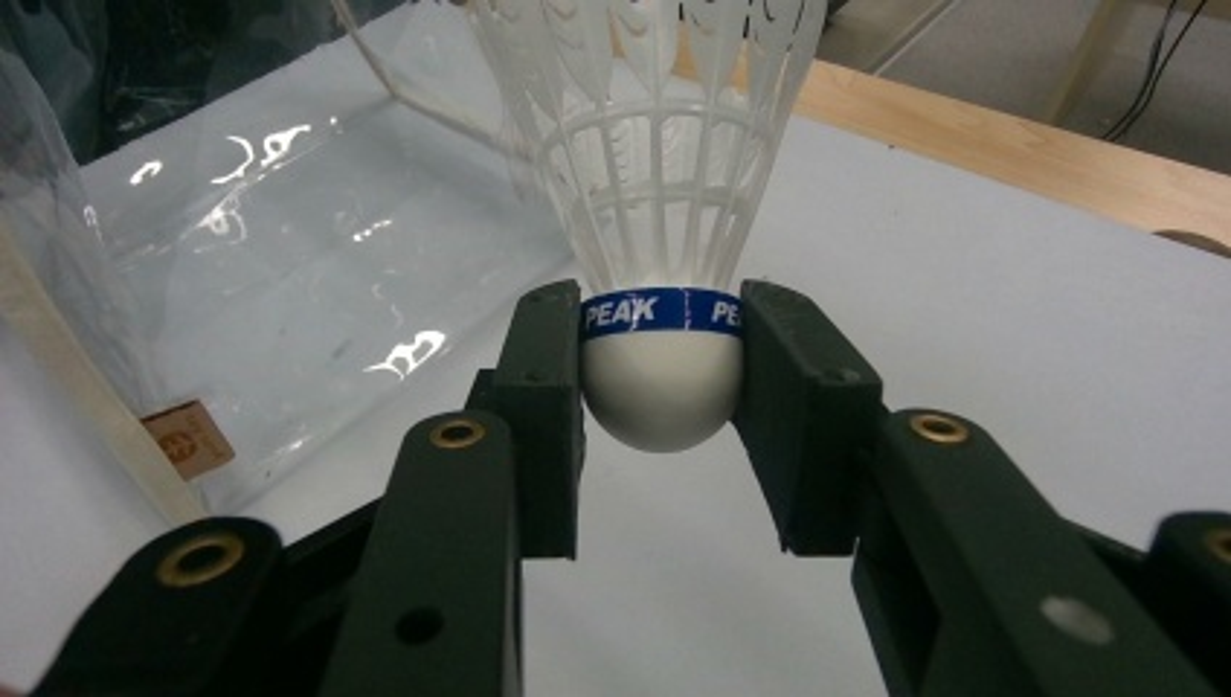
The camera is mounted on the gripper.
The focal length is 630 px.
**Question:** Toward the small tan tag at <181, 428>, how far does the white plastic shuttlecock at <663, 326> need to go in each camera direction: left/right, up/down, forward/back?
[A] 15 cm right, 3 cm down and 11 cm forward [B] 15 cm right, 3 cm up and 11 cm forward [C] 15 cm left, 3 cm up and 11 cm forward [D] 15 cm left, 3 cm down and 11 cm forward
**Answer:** D

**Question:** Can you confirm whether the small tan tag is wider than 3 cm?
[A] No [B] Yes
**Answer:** A

